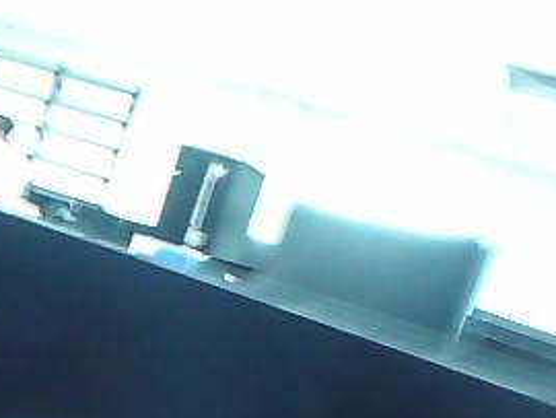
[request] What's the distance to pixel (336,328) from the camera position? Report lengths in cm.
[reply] 44.1
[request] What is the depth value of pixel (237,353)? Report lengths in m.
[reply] 0.446
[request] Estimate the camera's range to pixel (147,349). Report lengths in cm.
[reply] 45.2
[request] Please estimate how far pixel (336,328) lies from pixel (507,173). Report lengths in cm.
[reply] 601.8
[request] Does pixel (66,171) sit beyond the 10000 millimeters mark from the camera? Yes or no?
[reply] no
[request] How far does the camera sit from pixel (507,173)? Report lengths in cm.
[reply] 626.1
